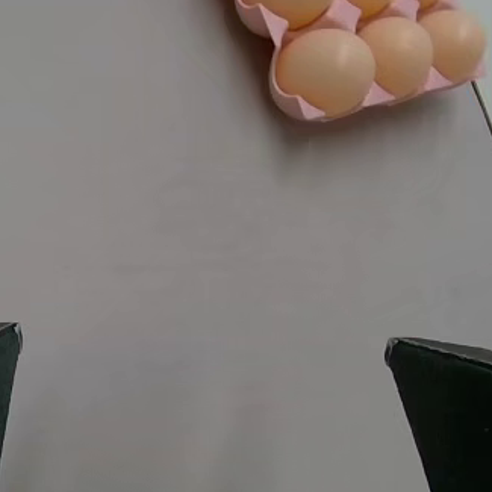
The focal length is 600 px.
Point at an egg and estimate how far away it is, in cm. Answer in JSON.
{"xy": [324, 68], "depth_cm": 26.5}
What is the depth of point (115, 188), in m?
0.249
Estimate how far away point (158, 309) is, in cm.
23.7
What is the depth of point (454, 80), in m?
0.308
